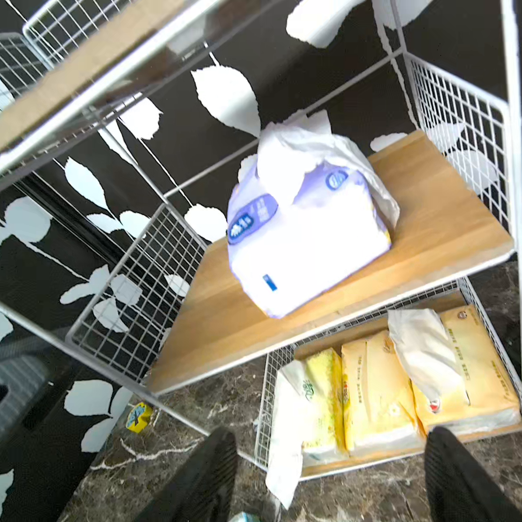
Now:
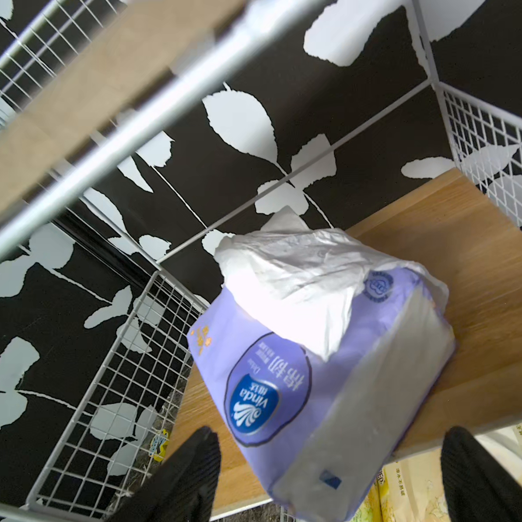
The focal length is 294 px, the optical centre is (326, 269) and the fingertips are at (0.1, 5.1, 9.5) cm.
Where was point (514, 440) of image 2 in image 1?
[452, 360]
